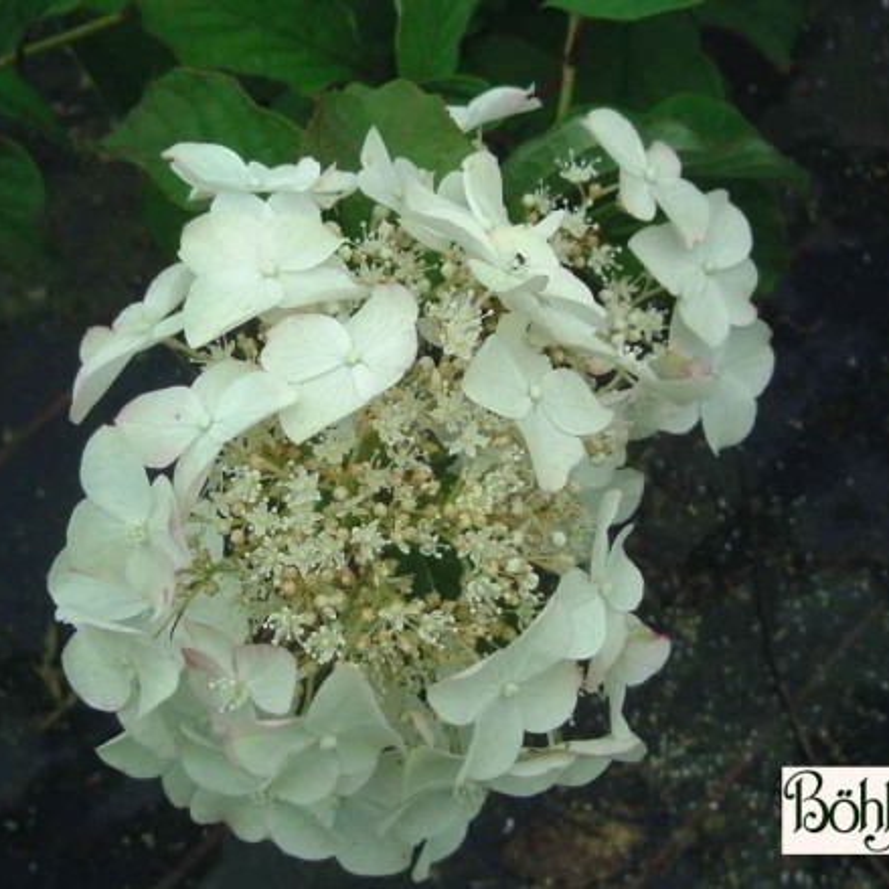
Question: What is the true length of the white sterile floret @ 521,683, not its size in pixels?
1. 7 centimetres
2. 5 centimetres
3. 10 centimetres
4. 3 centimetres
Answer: 2

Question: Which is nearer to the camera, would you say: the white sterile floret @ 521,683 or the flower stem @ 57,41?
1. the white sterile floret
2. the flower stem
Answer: 1

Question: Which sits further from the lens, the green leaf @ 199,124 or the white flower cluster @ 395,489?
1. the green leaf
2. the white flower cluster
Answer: 1

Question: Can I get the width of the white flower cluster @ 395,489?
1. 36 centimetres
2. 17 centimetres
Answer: 2

